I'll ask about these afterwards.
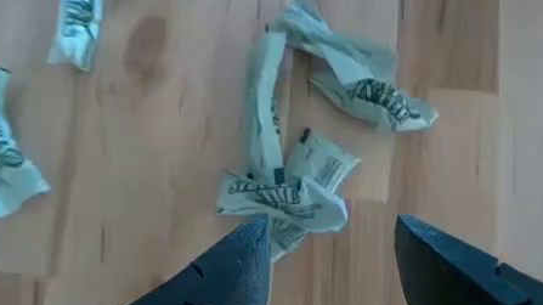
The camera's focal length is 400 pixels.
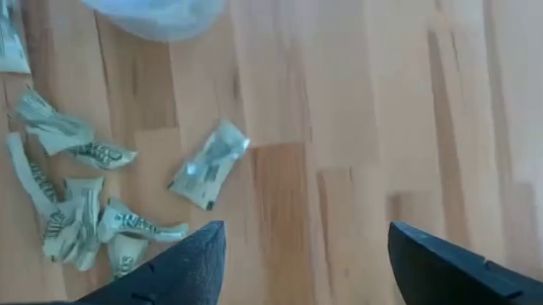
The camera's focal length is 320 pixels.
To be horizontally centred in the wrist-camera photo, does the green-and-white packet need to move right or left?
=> right
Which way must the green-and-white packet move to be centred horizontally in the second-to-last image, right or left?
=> right
